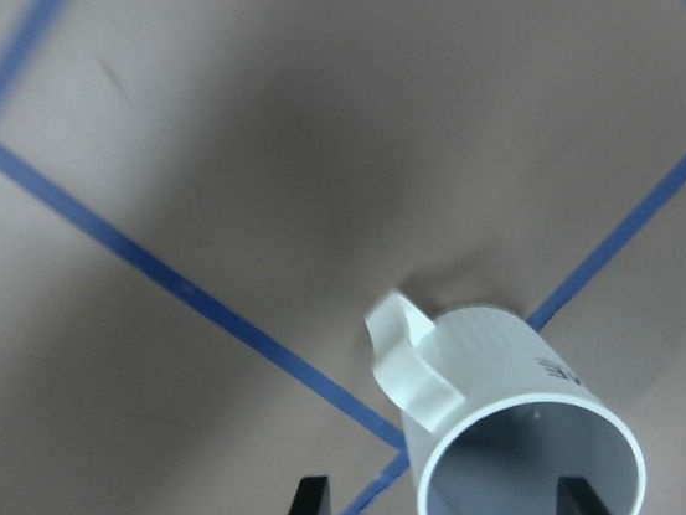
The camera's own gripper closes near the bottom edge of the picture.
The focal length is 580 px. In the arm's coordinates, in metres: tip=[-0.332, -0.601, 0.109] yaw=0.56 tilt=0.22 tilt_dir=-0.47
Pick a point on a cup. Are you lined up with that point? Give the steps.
Cup: pixel (501, 421)
Spot straight below the gripper: (423, 446)
Error right in the image ≈ 0.053 m
Error up in the image ≈ -0.043 m, after correcting for the viewing angle (in raw pixels, the point is above the landing spot)
Image right, in the arm's axes = (cos(yaw), sin(yaw)) = (cos(0.56), sin(0.56)) = (0.847, 0.531)
Image up, in the arm's axes = (-sin(yaw), cos(yaw)) = (-0.531, 0.847)
Move = error right × image right + error up × image up = 0.053 × (0.847, 0.531) + (-0.043) × (-0.531, 0.847) = (0.068, -0.008) m
Target = tip + move = (-0.332, -0.601) + (0.068, -0.008) = (-0.264, -0.609) m
Distance to move = √(0.068² + (-0.008)²) = 0.068 m
Lined up (within 0.02 m)? 0.068 ≥ 0.02, so no
